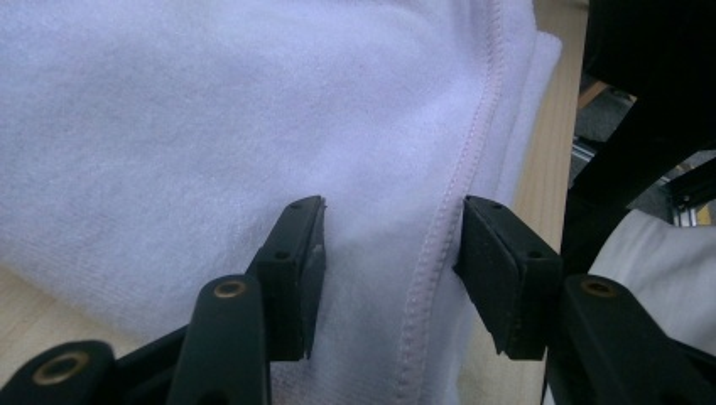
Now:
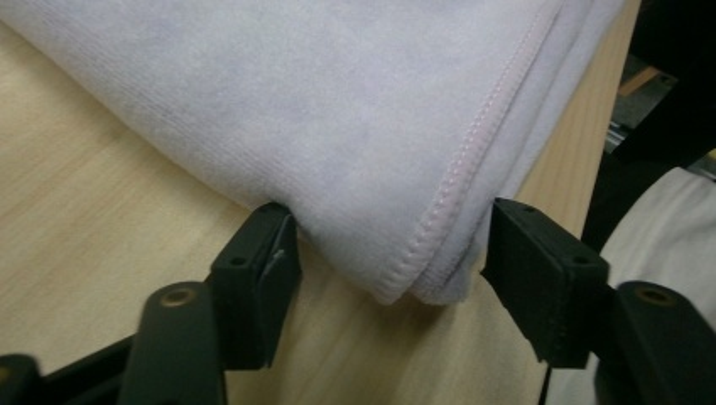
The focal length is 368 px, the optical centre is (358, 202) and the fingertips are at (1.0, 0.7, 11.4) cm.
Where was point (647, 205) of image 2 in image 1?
[612, 251]
